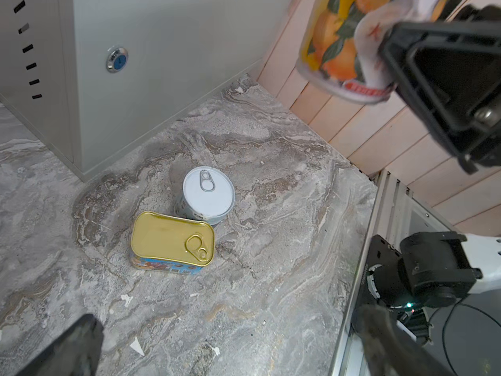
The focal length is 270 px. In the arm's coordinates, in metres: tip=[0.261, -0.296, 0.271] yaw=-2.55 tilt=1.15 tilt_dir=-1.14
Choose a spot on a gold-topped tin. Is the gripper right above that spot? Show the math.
Gold-topped tin: pixel (172, 243)
Going straight down, the gripper lands at: (143, 372)
Gap right in the image: about 0.007 m
Gap up in the image: about 0.118 m
Image right, in the arm's axes = (cos(yaw), sin(yaw)) = (cos(-2.55), sin(-2.55)) = (-0.830, -0.558)
Image up, in the arm's axes = (-sin(yaw), cos(yaw)) = (0.558, -0.830)
Move = gap right * image right + gap up * image up = 0.007 * (-0.830, -0.558) + 0.118 * (0.558, -0.830) = (0.060, -0.102) m
Target = tip + move = (0.261, -0.296) + (0.060, -0.102) = (0.321, -0.398) m
Distance to move = sqrt(0.060^2 + (-0.102)^2) = 0.118 m
Lined up (within 0.02 m)? 0.118 >= 0.02, so no
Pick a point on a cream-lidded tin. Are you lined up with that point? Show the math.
Cream-lidded tin: pixel (206, 198)
Going straight down, the gripper lands at: (143, 372)
Gap right in the image: about 0.044 m
Gap up in the image: about 0.177 m
Image right, in the arm's axes = (cos(yaw), sin(yaw)) = (cos(-2.55), sin(-2.55)) = (-0.830, -0.558)
Image up, in the arm's axes = (-sin(yaw), cos(yaw)) = (0.558, -0.830)
Move = gap right * image right + gap up * image up = 0.044 * (-0.830, -0.558) + 0.177 * (0.558, -0.830) = (0.062, -0.171) m
Target = tip + move = (0.261, -0.296) + (0.062, -0.171) = (0.323, -0.467) m
Distance to move = sqrt(0.062^2 + (-0.171)^2) = 0.182 m
Lined up (within 0.02 m)? 0.182 >= 0.02, so no
